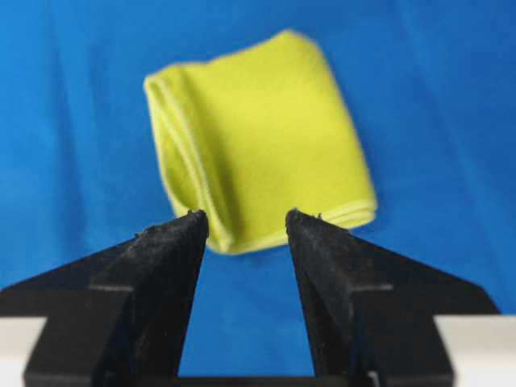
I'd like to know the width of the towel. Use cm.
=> 14
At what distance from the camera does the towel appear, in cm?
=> 38
